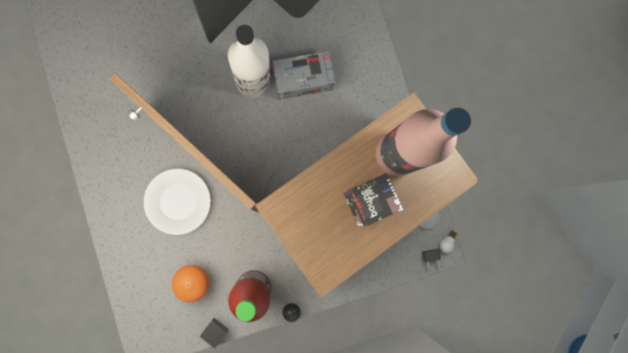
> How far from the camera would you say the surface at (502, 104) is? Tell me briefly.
Roughly 211.9 centimetres.
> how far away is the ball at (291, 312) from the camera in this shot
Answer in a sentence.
It's 109.7 centimetres away.
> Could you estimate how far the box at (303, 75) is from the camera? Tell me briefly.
Somewhere near 111.8 centimetres.
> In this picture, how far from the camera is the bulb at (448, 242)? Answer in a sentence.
The bulb at (448, 242) sits about 114.4 centimetres away.
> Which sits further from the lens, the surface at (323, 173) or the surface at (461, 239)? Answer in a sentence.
The surface at (461, 239) is deeper.
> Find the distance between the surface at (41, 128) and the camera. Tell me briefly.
About 198.4 centimetres from the camera.
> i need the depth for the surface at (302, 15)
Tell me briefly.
118.5 centimetres or so.
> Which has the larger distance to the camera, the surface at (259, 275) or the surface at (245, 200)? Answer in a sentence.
I think the surface at (259, 275).
